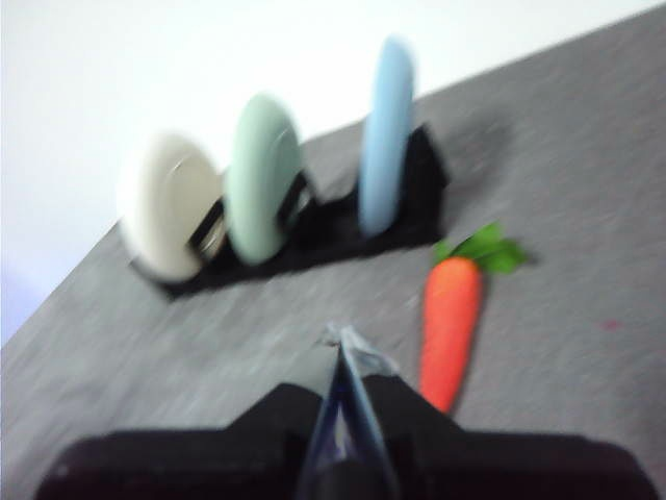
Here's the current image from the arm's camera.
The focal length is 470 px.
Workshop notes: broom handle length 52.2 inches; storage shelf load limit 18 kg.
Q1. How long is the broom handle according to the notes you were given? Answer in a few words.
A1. 52.2 inches

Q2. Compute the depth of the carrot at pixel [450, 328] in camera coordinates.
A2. It's 0.345 m away.

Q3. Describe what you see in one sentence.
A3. Three pale dishes stand upright in a black rack on a grey surface, with a carrot lying nearby and my dark gripper at the bottom of the view.

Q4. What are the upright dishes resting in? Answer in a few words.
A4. A black rack

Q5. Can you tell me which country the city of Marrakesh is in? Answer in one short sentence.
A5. Marrakesh is in Morocco.

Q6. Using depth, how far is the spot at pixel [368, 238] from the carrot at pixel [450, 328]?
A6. Just about 0.171 m.

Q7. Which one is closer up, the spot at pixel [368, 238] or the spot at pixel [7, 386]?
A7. Should be the spot at pixel [368, 238].

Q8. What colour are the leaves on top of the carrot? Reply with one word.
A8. Green

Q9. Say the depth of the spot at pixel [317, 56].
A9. Somewhere near 0.762 m.

